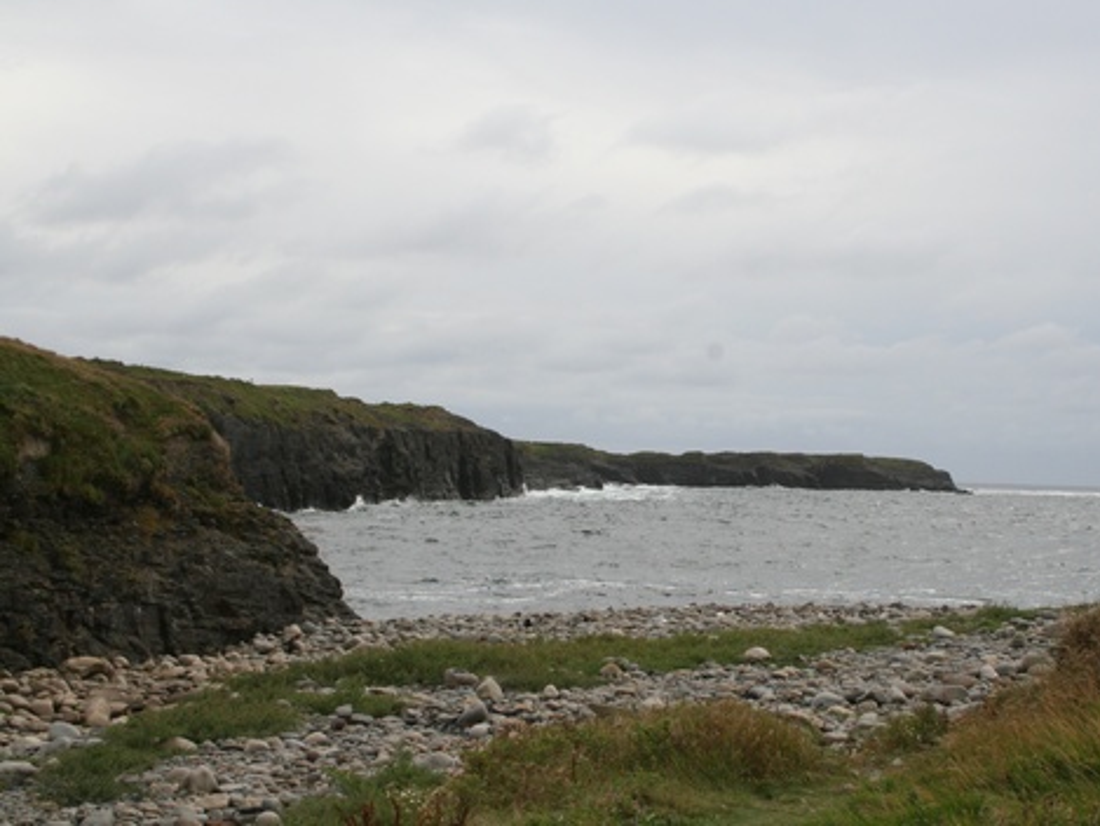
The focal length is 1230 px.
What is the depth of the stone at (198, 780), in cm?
1195.3
